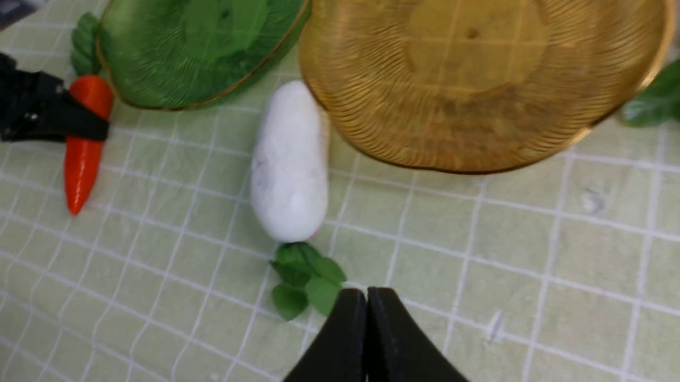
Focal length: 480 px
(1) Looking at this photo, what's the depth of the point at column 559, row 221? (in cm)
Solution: The depth is 31.1 cm.
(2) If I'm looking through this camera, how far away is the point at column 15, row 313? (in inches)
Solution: The point at column 15, row 313 sits about 19.2 in away.
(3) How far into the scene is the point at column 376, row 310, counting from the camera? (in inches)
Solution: I'd say 4.0 in.
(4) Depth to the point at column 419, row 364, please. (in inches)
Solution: 3.2 in or so.
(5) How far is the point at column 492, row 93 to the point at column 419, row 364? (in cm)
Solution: The distance is about 30.4 cm.
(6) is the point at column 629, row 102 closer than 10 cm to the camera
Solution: No
